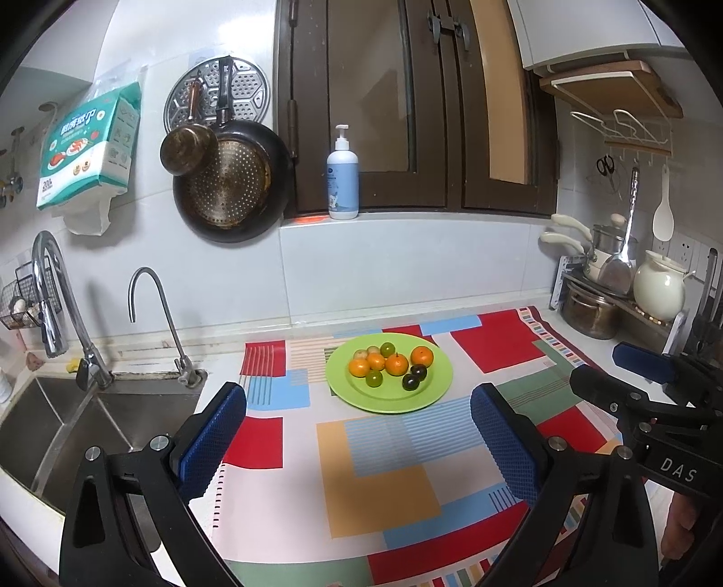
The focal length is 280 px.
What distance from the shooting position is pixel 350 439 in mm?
355

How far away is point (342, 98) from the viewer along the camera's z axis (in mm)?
471

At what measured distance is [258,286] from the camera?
0.526 m

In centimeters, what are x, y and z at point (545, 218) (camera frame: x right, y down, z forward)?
(54.9, -26.0, 65.2)

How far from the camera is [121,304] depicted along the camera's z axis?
0.468 metres

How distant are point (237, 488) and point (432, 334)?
18.89 inches

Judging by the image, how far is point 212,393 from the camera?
0.434 metres

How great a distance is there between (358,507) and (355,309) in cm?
39.9

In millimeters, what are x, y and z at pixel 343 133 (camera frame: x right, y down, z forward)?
(-29, -324, 447)

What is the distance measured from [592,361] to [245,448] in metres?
0.695

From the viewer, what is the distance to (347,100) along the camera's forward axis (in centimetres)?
47.5

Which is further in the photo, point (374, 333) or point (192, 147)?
point (374, 333)

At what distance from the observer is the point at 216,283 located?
505mm

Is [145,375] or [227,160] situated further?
[145,375]

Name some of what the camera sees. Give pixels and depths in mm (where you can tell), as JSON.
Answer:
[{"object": "cream jar", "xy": [660, 289]}, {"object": "colourful patchwork mat", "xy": [384, 488], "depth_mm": 282}, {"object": "steel sink", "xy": [68, 425]}, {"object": "pump bottle", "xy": [342, 181], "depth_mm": 475}, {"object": "pan", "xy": [231, 181], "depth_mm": 391}, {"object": "lime green plate", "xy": [434, 393], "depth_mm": 410}]

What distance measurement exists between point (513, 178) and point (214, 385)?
2.789ft

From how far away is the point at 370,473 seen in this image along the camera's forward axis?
0.304m

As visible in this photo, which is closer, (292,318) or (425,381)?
(425,381)
